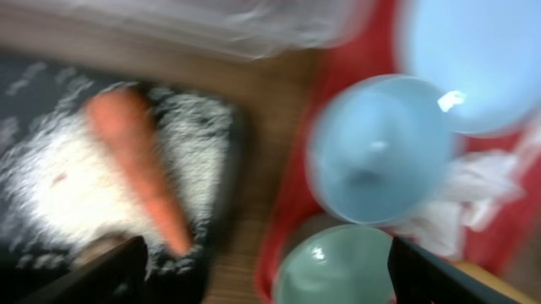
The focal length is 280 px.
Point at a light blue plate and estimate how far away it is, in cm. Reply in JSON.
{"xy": [380, 149], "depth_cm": 25.4}
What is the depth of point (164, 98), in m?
0.207
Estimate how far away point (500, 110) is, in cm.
26.2
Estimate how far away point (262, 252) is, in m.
0.269
